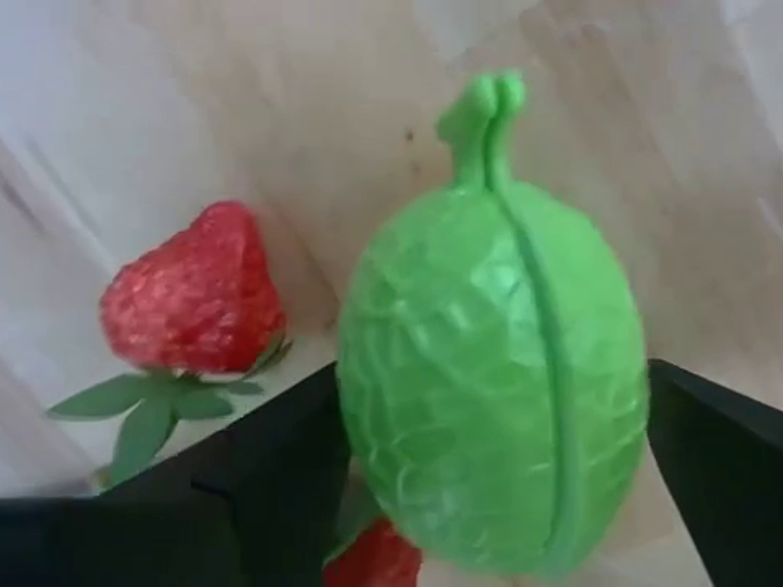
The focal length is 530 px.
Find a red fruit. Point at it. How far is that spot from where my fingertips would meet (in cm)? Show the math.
Where the fingertips would meet: pixel (514, 381), depth: about 10.9 cm
Red fruit: pixel (191, 315), depth: about 9.0 cm
Ahead = object depth - fingertip depth = 9.0 - 10.9 = -1.9 cm
Right of the fingertips: about -5.7 cm
Down from the fingertips: about -1.4 cm
Total distance = sqrt(ahead^2 + right^2 + down^2) = sqrt((-1.9)^2 + (-5.7)^2 + (-1.4)^2) = 6.2 cm
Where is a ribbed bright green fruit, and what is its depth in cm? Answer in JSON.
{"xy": [491, 364], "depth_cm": 7.2}
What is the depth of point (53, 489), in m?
0.14
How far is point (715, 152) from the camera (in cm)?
9.2
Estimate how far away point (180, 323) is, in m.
0.09
